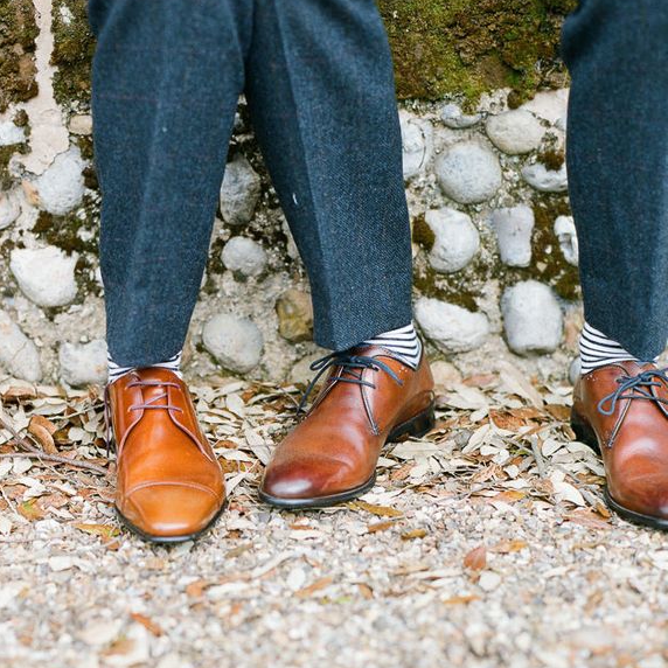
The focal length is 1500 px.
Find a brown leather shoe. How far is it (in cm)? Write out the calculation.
Position in the image: (348, 429)
Opposite edges: (276, 506), (423, 354)
Size in the image = sqrt((423 - 276)^2 + (506 - 354)^2) = 211 px
Physical size ≈ 21.8 cm
Distance from the camera = focal length * physical size / size in the image = 1500 * 21.8 / 211 = 155.0 cm
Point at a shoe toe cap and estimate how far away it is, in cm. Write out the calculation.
Position in the image: (169, 510)
Opposite edges: (120, 510), (221, 508)
Size in the image = sqrt((221 - 120)^2 + (510 - 508)^2) = 101 px
Physical size ≈ 9.6 cm
Distance from the camera = focal length * physical size / size in the image = 1500 * 9.6 / 101 = 142.6 cm
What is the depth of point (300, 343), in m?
1.768
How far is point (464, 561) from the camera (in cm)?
140.1
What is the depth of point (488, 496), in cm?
151.7
